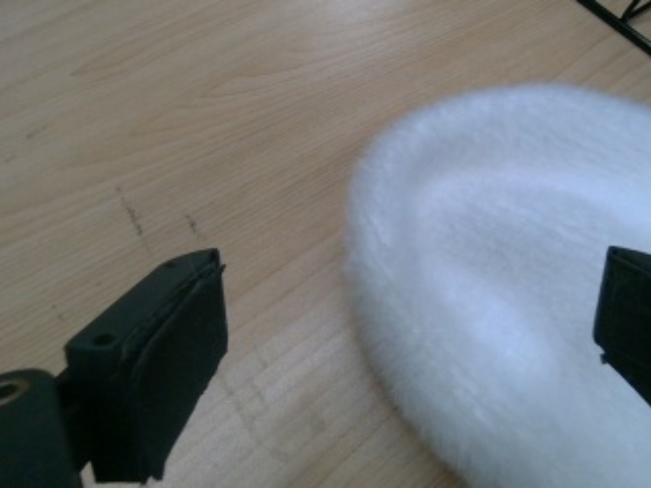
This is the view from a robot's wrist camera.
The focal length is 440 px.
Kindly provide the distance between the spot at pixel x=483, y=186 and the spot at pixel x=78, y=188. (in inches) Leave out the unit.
7.1
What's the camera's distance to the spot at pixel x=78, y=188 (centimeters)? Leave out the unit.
21.2
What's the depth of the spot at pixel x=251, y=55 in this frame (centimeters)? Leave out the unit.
24.2
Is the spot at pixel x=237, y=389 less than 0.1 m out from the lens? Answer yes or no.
No.
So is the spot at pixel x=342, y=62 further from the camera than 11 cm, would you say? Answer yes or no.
Yes.
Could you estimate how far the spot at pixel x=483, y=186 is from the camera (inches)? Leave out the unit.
6.6
